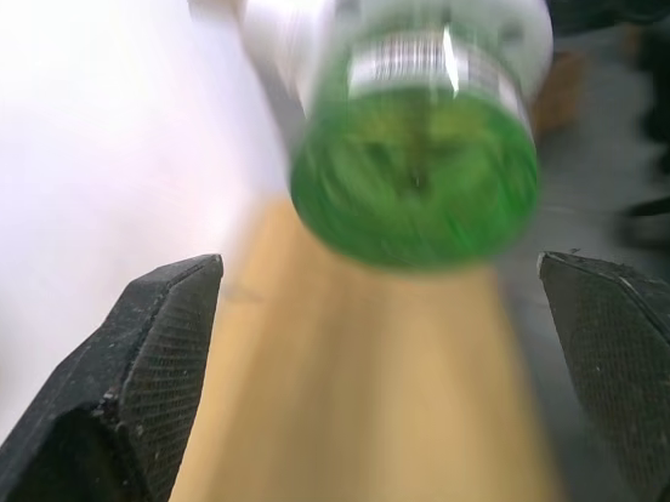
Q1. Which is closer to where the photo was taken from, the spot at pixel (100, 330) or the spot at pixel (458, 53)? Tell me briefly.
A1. The spot at pixel (100, 330) sits closer.

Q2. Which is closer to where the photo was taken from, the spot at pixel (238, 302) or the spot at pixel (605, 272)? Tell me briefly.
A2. The spot at pixel (605, 272) sits closer.

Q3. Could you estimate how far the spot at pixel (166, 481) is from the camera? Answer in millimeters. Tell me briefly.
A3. The spot at pixel (166, 481) sits about 71 mm away.

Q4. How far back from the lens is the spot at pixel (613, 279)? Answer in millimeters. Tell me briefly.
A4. Roughly 77 mm from the viewpoint.

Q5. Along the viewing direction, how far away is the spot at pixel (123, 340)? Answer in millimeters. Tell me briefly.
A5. 66 mm from the camera.

